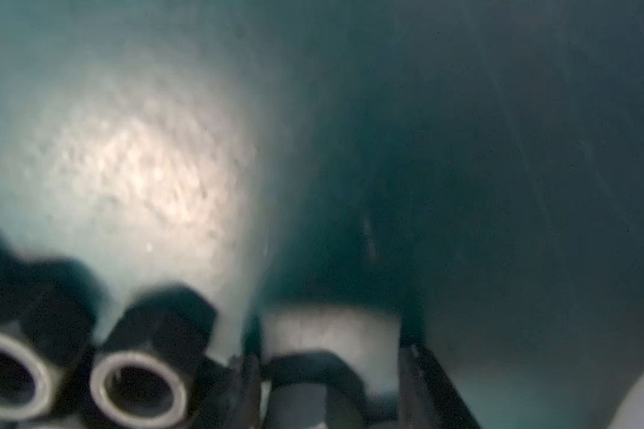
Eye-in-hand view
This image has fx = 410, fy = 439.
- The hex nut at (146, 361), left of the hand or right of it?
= left
